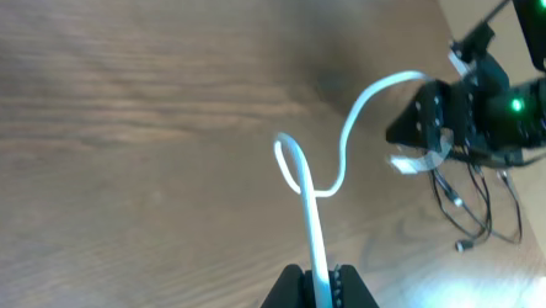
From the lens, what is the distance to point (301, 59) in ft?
1.854

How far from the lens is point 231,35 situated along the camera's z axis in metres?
0.501

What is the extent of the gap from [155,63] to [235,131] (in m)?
0.109

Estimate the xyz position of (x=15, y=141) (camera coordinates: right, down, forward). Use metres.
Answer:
(-0.199, -0.010, 0.335)

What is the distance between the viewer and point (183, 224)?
392mm

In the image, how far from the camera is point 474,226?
27.90 inches

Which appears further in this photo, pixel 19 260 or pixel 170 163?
pixel 170 163

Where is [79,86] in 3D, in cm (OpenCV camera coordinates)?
(-17.1, -6.0, 37.6)

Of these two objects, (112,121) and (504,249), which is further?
(504,249)

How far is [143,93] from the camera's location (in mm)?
410

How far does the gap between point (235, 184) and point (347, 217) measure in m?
0.169

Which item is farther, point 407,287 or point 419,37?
point 419,37

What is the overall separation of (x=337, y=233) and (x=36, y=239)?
318 millimetres

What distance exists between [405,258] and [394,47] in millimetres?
394

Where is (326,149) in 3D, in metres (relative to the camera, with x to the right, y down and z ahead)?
(0.074, -0.006, 0.540)

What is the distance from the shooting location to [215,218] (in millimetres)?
414

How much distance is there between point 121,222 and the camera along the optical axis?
36.1 cm

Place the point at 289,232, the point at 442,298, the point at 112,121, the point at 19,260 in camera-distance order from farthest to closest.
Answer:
the point at 442,298 > the point at 289,232 > the point at 112,121 > the point at 19,260

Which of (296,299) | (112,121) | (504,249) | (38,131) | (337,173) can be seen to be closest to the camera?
(296,299)

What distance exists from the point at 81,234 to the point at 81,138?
0.082 meters

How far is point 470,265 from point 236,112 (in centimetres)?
49.5

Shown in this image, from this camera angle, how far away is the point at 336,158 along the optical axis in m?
0.547

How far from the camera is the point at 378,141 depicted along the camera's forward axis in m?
0.615
